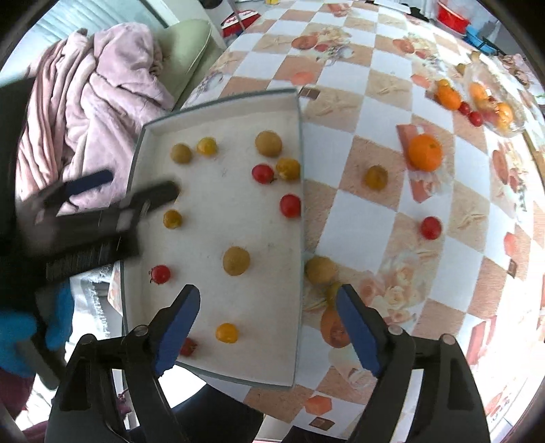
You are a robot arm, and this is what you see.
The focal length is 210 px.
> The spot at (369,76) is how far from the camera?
19.3 cm
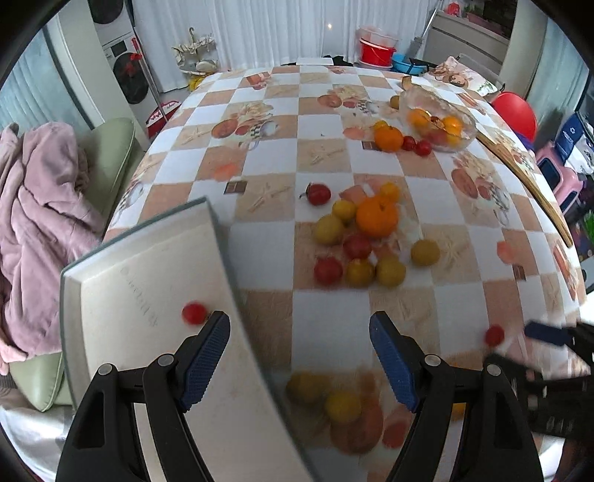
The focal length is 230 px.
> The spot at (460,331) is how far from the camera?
15.9 cm
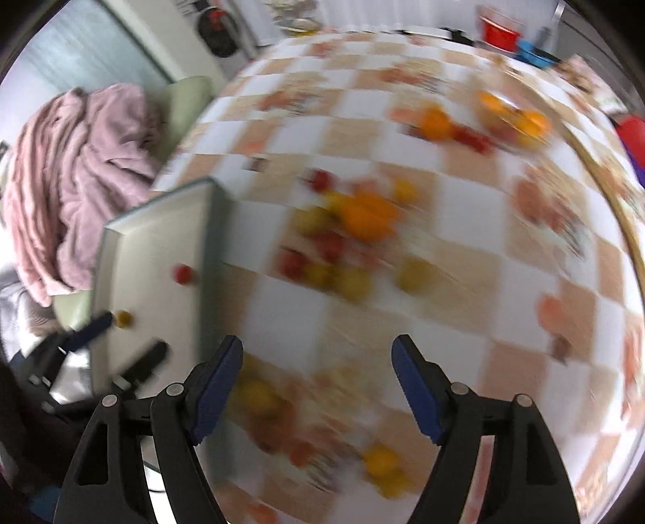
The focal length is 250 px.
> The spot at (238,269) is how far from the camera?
21.7 cm
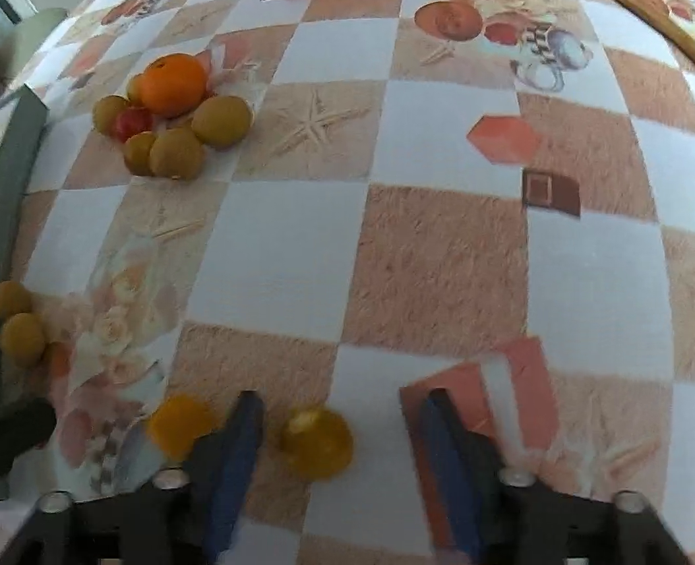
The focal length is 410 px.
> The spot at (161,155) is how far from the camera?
16.3 cm
